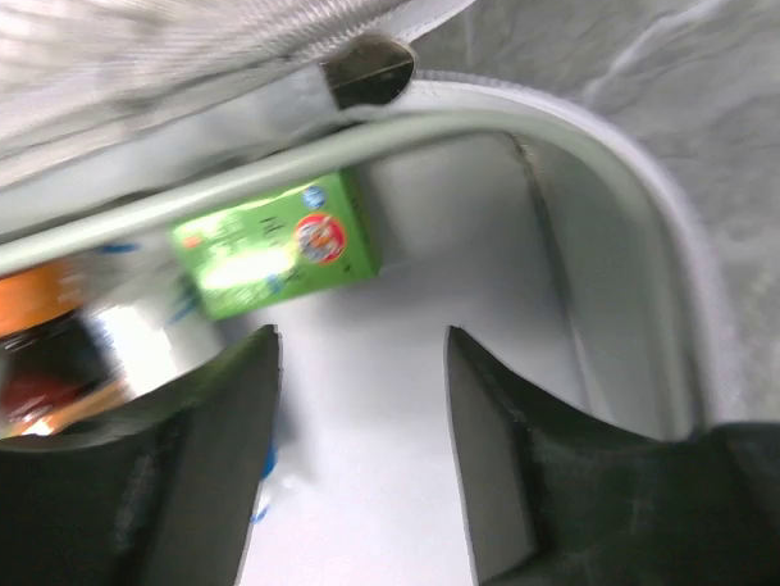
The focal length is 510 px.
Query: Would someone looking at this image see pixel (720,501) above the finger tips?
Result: No.
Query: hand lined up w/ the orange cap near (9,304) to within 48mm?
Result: No.
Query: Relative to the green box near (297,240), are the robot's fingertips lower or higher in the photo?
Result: Lower.
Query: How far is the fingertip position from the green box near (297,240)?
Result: About 3.4cm.
